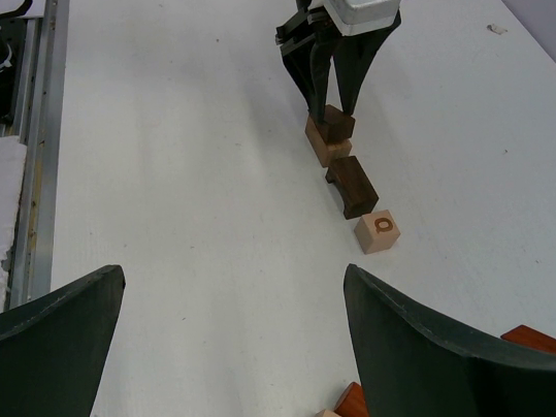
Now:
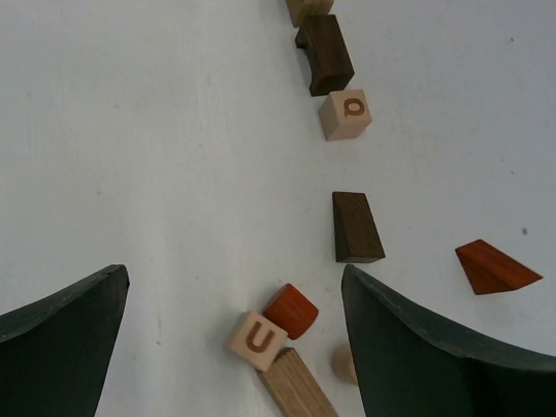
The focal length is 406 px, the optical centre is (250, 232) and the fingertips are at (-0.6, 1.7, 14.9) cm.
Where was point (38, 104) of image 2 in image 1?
[133, 254]
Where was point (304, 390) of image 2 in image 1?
out of view
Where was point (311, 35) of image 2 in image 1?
[338, 173]
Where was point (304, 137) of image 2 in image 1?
[346, 253]
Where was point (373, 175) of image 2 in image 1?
[411, 278]
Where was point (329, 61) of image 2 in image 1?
[356, 191]
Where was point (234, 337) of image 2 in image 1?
out of view
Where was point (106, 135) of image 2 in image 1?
[186, 271]
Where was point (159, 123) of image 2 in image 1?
[226, 256]
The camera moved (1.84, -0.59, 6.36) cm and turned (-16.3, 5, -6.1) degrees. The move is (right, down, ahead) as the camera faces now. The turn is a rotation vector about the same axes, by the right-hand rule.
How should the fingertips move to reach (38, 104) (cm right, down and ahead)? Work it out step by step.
Match in image 1: (133, 254)
Lens distortion: small
Corrected for the turn = (133, 254) rotated by (16.3, -5, 6.1) degrees = (94, 120)
Parallax in x = 94 - 38 = 56 px
Pixels from centre = 94 - 250 = -156 px
Depth = (focal length * move right - pixels from centre * move ahead) / parallax = (406 * 1.84 - (-156) * 6.36) / 56 = (747.04 - (-992.16)) / 56 = 1739.2 / 56 = 31.1 cm
Right of the camera ≈ -16.4 cm
Down from the camera ≈ -9.9 cm
Offset = (right, down, depth) - fingertips = (-16.4, -9.9, 31.1) - (-0.6, 1.7, 14.9) = (-15.8, -11.6, 16.2) cm
Would closing now pinch that exact spot? no
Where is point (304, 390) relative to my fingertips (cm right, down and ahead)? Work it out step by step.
Match in image 1: out of view, so can't triangulate
Depth by eye ≈ 27.6 cm
Right of the camera ≈ 3.8 cm
Down from the camera ≈ 10.9 cm
Offset = (right, down, depth) - fingertips = (3.8, 10.9, 27.6) - (-0.6, 1.7, 14.9) = (4.4, 9.2, 12.7) cm
Would closing now pinch that exact spot? no
